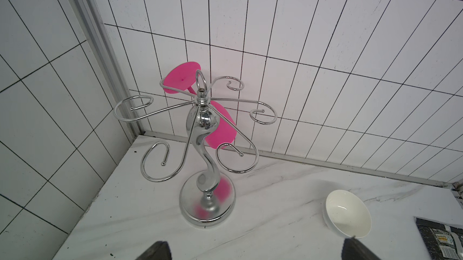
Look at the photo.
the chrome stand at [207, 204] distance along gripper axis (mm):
285
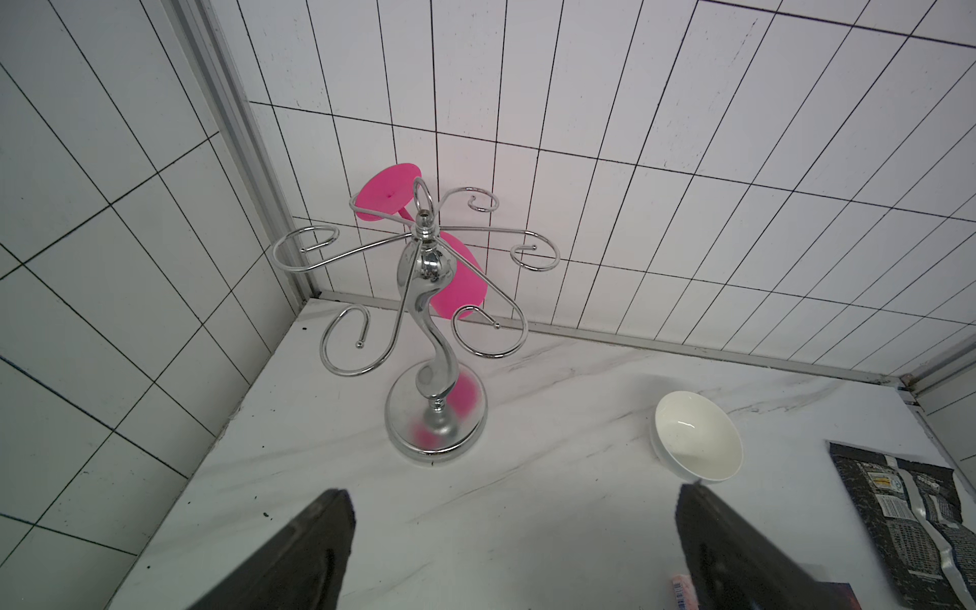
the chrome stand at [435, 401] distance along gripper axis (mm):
308
